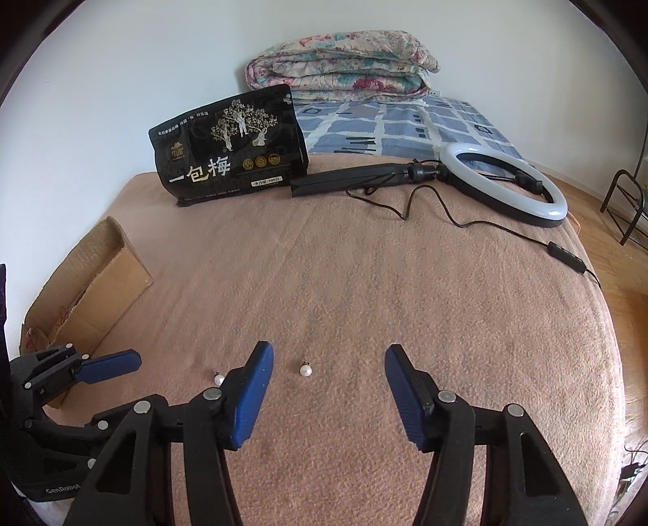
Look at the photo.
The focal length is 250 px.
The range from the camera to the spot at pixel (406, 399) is 82 mm.
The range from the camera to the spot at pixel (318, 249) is 257 mm.
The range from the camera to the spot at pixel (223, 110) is 257 mm.
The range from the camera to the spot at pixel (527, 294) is 192 mm.
